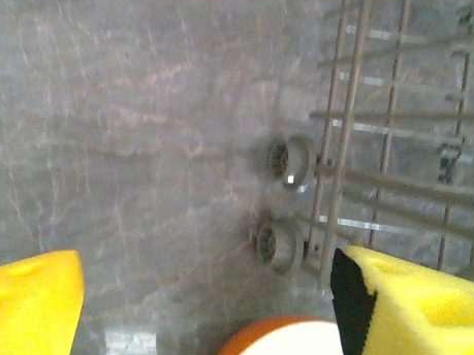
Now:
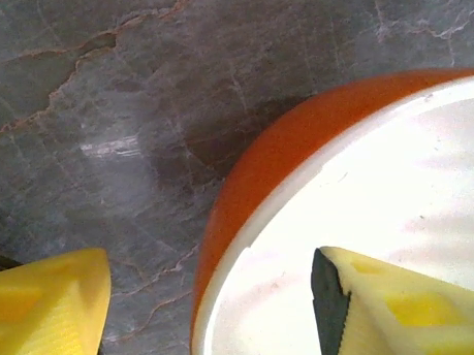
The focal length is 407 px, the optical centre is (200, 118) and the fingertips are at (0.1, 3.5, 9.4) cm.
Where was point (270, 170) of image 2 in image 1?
[232, 353]
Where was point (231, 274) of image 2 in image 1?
out of view
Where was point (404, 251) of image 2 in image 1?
out of view
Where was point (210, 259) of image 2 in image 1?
out of view
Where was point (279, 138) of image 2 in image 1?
[240, 337]
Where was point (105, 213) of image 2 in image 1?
out of view
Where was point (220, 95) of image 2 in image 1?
[218, 312]
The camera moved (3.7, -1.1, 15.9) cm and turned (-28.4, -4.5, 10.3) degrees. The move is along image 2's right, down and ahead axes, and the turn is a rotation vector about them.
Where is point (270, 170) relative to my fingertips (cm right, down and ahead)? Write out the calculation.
In image 1: (232, 353)
Lens distortion: too large to triangulate
Depth by eye ≈ 8.2 cm
Right of the camera = (x − centre x) × depth / focal length = (270 − 200) × 8.2 / 407 = 1.4 cm
Down from the camera = (y − centre y) × depth / focal length = (170 − 118) × 8.2 / 407 = 1.0 cm
From the fingertips = (right, down, depth) − fingertips = (1.4, 1.0, 8.2) − (0.1, 3.5, 9.4) = (1.3, -2.5, -1.2) cm
Between the fingers? no
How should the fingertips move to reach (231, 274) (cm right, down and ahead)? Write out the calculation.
In image 1: out of view, so can't triangulate
Depth by eye ≈ 8.0 cm
Right of the camera = (x − centre x) × depth / focal length = (231 − 200) × 8.0 / 407 = 0.6 cm
Down from the camera = (y − centre y) × depth / focal length = (274 − 118) × 8.0 / 407 = 3.1 cm
From the fingertips = (right, down, depth) − fingertips = (0.6, 3.1, 8.0) − (0.1, 3.5, 9.4) = (0.5, -0.4, -1.4) cm
Between the fingers? yes
